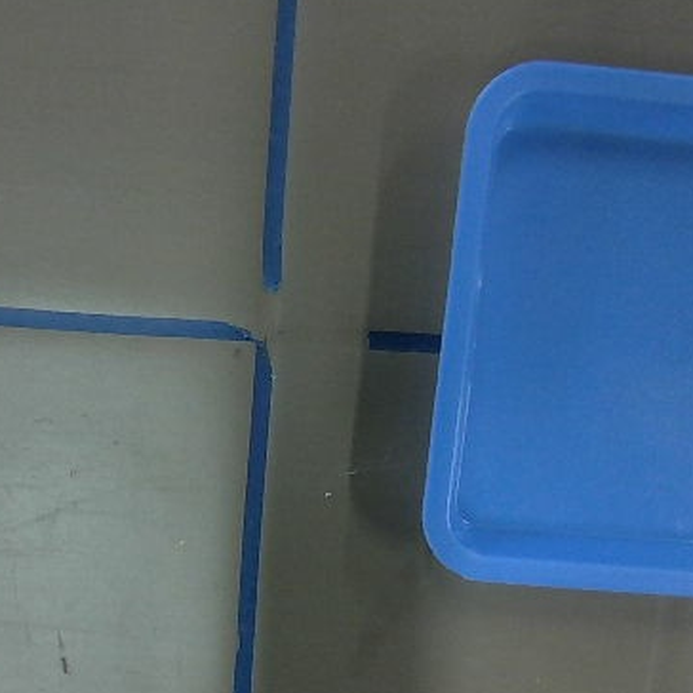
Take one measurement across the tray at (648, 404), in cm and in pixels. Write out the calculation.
True size ≈ 26.4 cm
Edge pixels: (637, 590), (677, 76)
Size in the image = √((677 - 637)² + (590 - 76)²) = 516 px
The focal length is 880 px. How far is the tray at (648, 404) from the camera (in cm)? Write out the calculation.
Depth = focal length × true size / size in the image = 880 × 26.4 / 516 = 45.0 cm
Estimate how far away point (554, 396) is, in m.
0.486
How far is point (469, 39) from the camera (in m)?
0.464
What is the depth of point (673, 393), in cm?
48.7
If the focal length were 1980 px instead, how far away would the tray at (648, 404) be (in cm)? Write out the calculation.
Depth = focal length × true size / size in the image = 1980 × 26.4 / 516 = 101.3 cm
